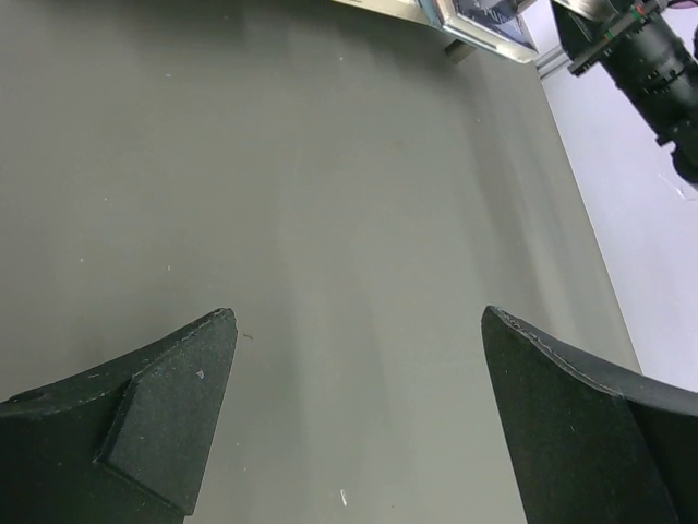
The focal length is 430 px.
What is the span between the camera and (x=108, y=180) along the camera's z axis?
207mm

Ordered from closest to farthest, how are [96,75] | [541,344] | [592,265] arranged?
[541,344]
[96,75]
[592,265]

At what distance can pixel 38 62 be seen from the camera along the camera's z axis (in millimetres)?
204

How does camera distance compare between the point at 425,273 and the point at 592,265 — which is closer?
the point at 425,273

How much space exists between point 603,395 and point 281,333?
18.9 cm

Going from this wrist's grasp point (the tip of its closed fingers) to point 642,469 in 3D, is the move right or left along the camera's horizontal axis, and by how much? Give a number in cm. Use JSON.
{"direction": "right", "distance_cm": 4.3}

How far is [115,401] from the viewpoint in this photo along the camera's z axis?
7.7 centimetres

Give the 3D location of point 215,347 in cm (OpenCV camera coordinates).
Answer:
(-4.2, 2.6, 12.9)

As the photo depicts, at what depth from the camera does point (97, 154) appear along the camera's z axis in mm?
208

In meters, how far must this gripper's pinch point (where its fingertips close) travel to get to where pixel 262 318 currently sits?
0.103

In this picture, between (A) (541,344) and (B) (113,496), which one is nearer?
(B) (113,496)

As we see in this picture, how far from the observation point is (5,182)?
179 mm

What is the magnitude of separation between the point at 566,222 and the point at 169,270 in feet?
1.836

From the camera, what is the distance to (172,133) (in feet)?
0.785

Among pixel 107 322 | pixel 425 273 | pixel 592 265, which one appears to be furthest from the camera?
pixel 592 265

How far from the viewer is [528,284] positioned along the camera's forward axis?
463mm

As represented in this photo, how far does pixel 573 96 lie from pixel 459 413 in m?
0.715

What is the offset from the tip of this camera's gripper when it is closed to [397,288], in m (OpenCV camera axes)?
(0.031, 0.000, 0.170)

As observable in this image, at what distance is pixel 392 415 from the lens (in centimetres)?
27.5

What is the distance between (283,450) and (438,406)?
0.131 meters

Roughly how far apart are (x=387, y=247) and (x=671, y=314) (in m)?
0.577

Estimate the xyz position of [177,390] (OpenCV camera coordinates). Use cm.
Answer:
(-4.3, 3.1, 10.3)

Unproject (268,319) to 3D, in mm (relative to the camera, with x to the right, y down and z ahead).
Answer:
(-48, 32, 240)

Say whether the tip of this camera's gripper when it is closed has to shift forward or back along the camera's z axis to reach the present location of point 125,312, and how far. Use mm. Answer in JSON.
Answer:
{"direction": "forward", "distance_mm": 44}

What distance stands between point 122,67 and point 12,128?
0.230 ft

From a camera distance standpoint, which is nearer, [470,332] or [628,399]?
[628,399]

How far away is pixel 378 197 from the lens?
0.342m
